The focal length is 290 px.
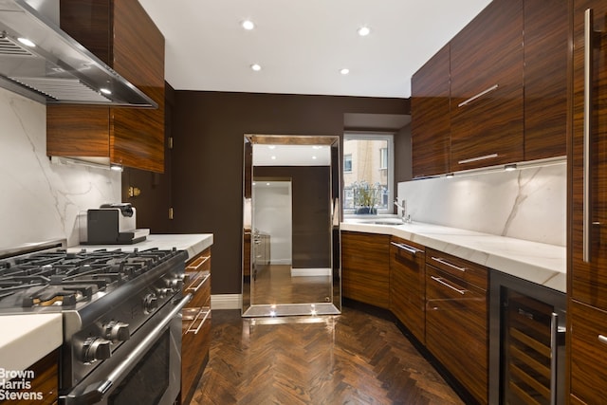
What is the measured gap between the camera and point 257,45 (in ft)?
7.70

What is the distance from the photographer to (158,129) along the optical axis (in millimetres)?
2186

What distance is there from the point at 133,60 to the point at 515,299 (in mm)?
2435

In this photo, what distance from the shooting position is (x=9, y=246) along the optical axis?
1.37 meters

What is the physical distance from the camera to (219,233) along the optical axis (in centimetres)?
335

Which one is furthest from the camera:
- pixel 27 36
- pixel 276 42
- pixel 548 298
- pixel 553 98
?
pixel 276 42

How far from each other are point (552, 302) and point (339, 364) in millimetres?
1495

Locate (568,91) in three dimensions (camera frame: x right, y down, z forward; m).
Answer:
(0.92, -0.39, 1.02)

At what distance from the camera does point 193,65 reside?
107 inches

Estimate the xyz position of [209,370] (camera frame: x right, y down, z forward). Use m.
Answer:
(-0.68, 1.21, 2.11)

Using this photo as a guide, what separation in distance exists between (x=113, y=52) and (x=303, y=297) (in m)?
2.91

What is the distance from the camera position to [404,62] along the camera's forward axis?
8.68 ft

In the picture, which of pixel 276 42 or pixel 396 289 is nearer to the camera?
pixel 276 42

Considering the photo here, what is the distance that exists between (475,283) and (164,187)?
294cm

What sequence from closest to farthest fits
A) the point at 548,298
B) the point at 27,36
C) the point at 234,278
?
1. the point at 27,36
2. the point at 548,298
3. the point at 234,278

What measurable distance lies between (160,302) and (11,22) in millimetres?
1061

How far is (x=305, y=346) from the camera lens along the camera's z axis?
8.07 feet

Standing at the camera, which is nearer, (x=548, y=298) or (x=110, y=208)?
(x=548, y=298)

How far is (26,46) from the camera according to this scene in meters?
1.00

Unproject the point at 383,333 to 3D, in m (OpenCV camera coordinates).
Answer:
(0.74, 1.21, 2.70)

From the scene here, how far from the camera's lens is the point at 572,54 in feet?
3.29

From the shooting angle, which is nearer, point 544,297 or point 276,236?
point 544,297

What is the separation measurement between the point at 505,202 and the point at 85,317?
102 inches
